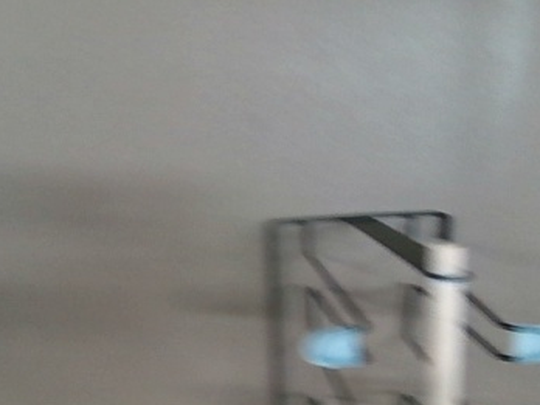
**Please compare the spot at (323, 81) and the holder at (439, 371) and say which is nearer to the camera. Don't guess: give "None" if it isn't shown.**
The holder at (439, 371)

**How long would a straight line from the spot at (346, 219) to the spot at (137, 368) be, in cm?**
19.5 centimeters

